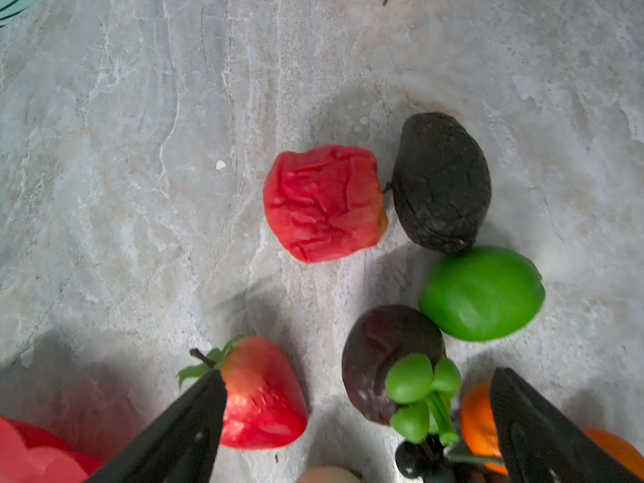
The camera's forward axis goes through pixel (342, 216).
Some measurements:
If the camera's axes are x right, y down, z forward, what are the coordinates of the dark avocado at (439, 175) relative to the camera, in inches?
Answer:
1.7, -0.8, 6.0
